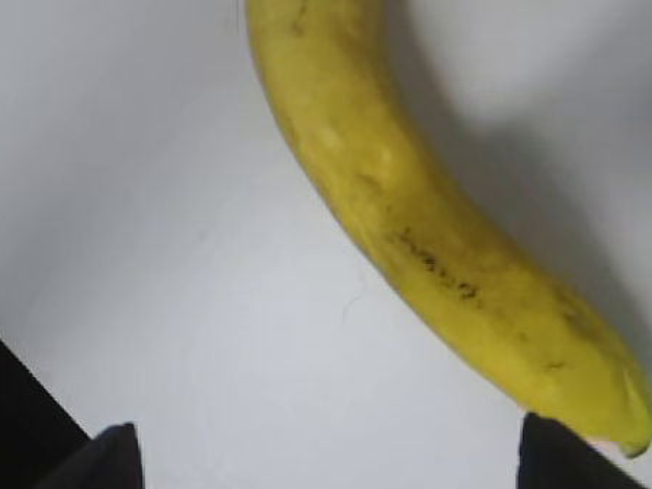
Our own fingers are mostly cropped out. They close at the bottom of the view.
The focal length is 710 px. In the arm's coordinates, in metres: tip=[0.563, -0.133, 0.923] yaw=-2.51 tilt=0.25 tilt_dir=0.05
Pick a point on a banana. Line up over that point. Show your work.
Banana: pixel (447, 254)
Spot straight below the gripper: (401, 288)
Offset right in the image ≈ 0.017 m
Offset up in the image ≈ 0.022 m
Image right, in the arm's axes = (cos(yaw), sin(yaw)) = (cos(-2.51), sin(-2.51)) = (-0.807, -0.590)
Image up, in the arm's axes = (-sin(yaw), cos(yaw)) = (0.590, -0.807)
Move = offset right · image right + offset up · image up = 0.017 · (-0.807, -0.590) + 0.022 · (0.590, -0.807) = (-0.001, -0.028) m
Target = tip + move = (0.563, -0.133) + (-0.001, -0.028) = (0.562, -0.161) m
Distance to move = √((-0.001)² + (-0.028)²) = 0.028 m
Already lined up (within 0.02 m)? 0.028 ≥ 0.02, so no
